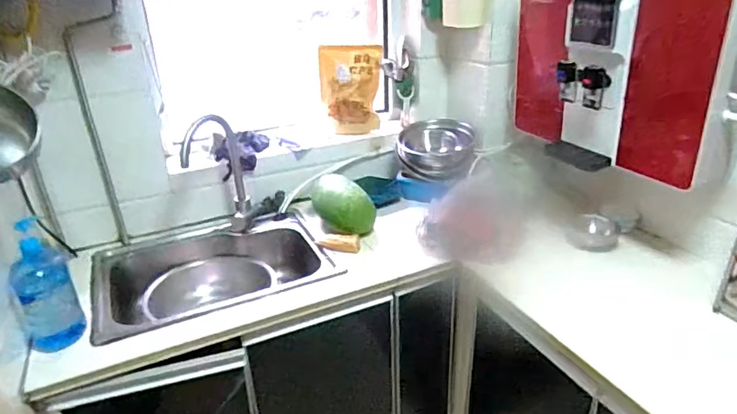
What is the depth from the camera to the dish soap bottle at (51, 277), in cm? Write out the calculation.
Edge pixels: (20, 219), (61, 349)
True size across the view ≈ 29.6 cm
Size in the image = √((61 - 20)² + (349 - 219)²) = 136 px
Focal length ≈ 500 px
Distance from the camera = focal length · true size / size in the image = 500 · 29.6 / 136 = 108.8 cm
